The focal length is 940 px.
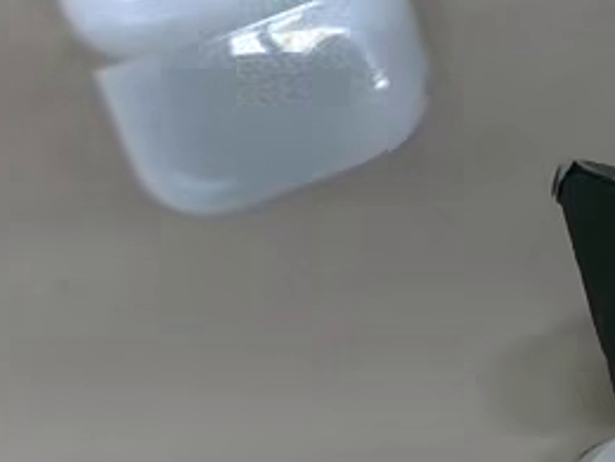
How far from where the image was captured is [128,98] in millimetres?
121

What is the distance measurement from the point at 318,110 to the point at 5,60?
4.4cm

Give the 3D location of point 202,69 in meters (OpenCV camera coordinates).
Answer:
(-0.014, -0.021, 0.120)

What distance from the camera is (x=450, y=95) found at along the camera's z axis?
0.14 meters

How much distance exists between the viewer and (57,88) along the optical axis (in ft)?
0.42

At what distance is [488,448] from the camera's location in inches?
6.20

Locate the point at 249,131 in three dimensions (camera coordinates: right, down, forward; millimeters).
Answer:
(-8, -13, 124)

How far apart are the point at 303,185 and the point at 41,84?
1.54 inches

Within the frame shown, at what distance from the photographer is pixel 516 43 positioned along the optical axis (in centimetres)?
13.6

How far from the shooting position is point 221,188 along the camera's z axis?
12.5cm

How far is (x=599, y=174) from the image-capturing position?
102mm

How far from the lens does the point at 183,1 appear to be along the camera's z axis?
11.4cm

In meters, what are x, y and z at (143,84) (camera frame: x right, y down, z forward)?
(-0.021, -0.019, 0.120)

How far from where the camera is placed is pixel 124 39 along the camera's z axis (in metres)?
0.12
